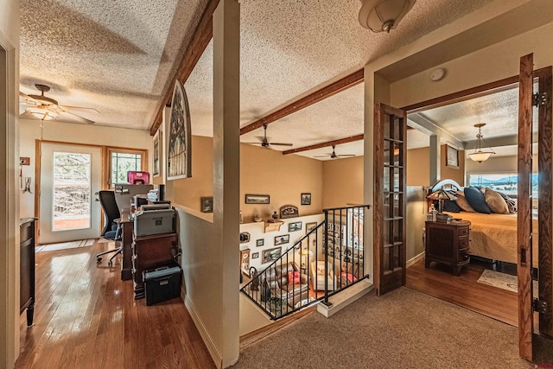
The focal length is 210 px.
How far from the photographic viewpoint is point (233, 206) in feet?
4.63

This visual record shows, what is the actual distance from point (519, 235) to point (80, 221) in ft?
22.3

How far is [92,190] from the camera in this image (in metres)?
4.77

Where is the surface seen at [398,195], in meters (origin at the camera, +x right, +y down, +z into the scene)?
(1.49, 0.14, 2.58)

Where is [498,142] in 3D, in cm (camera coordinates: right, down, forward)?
(530, -101, 506)

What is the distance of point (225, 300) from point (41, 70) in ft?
11.4

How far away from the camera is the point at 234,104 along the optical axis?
1.43 m

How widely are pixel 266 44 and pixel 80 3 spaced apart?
1.44m

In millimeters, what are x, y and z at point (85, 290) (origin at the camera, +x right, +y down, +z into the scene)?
(-2214, 1230, 2447)

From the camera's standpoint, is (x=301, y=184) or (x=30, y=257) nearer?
(x=30, y=257)

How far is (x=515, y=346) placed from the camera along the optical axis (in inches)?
61.1

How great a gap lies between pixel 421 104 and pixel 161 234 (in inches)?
133

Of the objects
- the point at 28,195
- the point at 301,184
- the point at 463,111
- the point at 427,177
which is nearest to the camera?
the point at 463,111

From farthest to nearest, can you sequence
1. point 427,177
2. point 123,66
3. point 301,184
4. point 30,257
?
1. point 301,184
2. point 427,177
3. point 123,66
4. point 30,257

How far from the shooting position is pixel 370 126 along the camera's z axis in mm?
2436

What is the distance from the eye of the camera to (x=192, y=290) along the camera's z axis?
6.72 ft

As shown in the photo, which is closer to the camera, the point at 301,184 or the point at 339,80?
the point at 339,80

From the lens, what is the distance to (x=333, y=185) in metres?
9.12

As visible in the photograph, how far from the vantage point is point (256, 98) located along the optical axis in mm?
3254

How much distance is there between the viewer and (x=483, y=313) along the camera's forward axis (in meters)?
1.97

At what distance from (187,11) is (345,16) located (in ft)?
4.14

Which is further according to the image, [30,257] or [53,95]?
[53,95]

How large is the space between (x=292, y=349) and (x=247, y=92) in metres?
2.99
